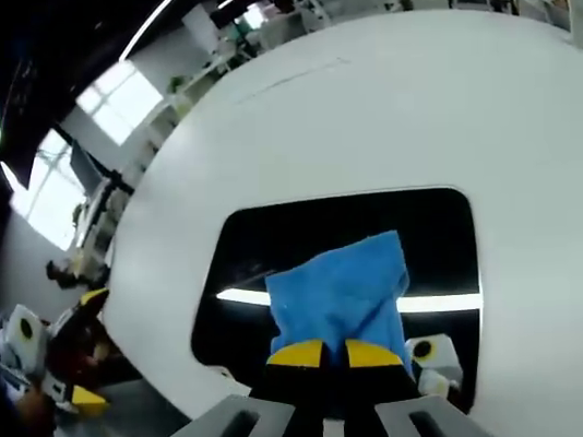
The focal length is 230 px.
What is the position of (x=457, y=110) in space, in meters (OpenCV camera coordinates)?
(0.168, -0.120, 0.175)

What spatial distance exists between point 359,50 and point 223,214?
0.437 metres

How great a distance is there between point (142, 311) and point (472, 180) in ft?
1.386

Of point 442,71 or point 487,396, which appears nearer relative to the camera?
point 487,396

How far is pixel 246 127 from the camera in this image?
38.6 centimetres

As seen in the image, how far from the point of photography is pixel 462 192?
0.440ft

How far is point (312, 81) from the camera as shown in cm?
37.2

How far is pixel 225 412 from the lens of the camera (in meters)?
0.050

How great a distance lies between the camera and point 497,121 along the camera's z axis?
0.472 ft

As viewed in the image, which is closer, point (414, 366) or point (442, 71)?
point (414, 366)

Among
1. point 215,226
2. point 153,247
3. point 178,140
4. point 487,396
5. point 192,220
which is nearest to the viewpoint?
point 487,396

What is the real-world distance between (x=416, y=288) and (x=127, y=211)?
79.8cm

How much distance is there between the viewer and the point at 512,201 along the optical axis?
108 mm

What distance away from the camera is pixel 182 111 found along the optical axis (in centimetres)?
323.5

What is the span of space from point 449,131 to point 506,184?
7.7 cm

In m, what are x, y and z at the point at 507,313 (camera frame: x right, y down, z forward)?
(0.123, 0.053, 0.080)

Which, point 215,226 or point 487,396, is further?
point 215,226

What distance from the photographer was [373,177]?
183 mm

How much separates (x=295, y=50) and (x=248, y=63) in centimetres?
40.0

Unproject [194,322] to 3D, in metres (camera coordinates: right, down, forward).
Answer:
(-0.098, 0.099, 0.196)

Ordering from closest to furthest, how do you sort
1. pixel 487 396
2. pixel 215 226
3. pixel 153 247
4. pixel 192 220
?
pixel 487 396, pixel 215 226, pixel 192 220, pixel 153 247

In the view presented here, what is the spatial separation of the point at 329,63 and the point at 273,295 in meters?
0.465

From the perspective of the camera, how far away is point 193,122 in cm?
67.7
